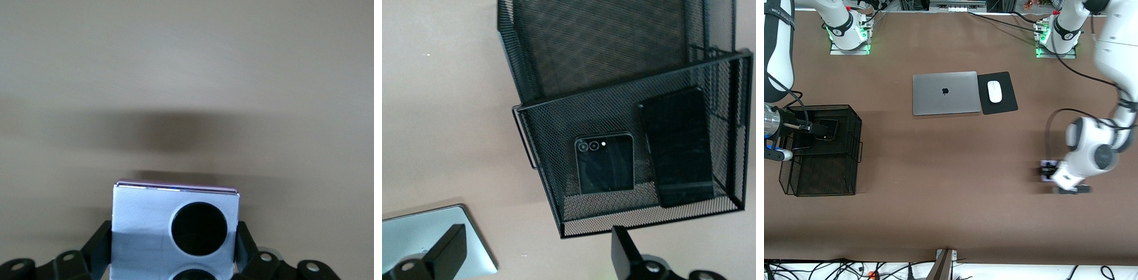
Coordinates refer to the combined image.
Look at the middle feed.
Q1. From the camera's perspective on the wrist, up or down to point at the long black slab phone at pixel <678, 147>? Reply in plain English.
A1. In the gripper's camera frame, the direction toward the long black slab phone at pixel <678, 147> is up.

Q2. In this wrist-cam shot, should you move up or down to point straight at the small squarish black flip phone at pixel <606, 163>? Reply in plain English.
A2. To face the small squarish black flip phone at pixel <606, 163> head-on, the arm should shift in its camera frame up.

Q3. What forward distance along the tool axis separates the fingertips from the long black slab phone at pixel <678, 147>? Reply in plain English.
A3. Measured along the approach axis, the fingertips are short of the long black slab phone at pixel <678, 147> by 140 millimeters.

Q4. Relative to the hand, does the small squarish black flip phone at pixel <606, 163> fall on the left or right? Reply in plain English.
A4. The lateral correction needed for the small squarish black flip phone at pixel <606, 163> is to the right.

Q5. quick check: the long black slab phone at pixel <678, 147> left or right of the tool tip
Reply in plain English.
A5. In the photo, the long black slab phone at pixel <678, 147> is found to the right of the gripper.

